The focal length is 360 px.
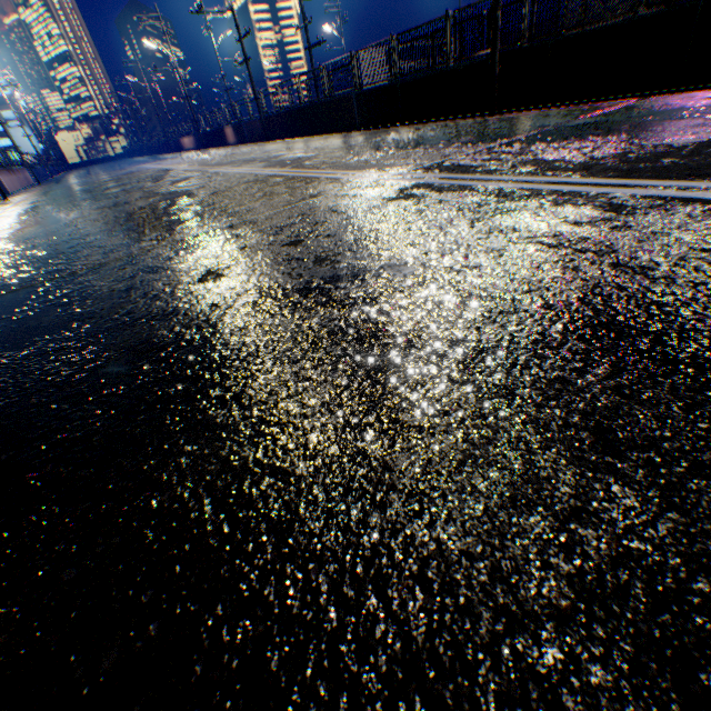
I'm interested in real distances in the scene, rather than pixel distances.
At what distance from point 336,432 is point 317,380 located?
0.28 meters

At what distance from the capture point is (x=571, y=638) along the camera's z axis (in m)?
0.60

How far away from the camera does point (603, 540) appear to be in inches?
28.0

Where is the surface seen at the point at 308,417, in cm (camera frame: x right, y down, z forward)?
(-15, 20, 115)

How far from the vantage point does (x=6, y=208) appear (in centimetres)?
1208

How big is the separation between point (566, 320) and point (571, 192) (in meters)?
1.94

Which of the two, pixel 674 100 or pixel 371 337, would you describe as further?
pixel 674 100

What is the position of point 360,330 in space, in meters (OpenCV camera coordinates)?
(0.02, -0.11, 1.54)

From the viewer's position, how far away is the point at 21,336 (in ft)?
7.05

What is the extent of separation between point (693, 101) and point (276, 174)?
23.4ft

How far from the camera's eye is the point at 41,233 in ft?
18.4

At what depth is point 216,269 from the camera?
2600 millimetres

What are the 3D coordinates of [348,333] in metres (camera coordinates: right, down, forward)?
(-0.03, -0.09, 1.54)

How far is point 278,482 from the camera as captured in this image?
37.7 inches

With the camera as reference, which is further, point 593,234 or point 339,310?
point 593,234

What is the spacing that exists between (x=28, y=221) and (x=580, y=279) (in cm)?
1007

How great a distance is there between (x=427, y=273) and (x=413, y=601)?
156 centimetres

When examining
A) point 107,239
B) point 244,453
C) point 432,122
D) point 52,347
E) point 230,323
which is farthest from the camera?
point 432,122

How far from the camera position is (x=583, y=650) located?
0.58m

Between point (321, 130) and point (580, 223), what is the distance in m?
18.7

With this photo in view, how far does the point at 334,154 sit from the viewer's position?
834 centimetres

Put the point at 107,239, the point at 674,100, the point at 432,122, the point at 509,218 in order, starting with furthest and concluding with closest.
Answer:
the point at 432,122, the point at 674,100, the point at 107,239, the point at 509,218

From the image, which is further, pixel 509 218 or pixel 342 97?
pixel 342 97
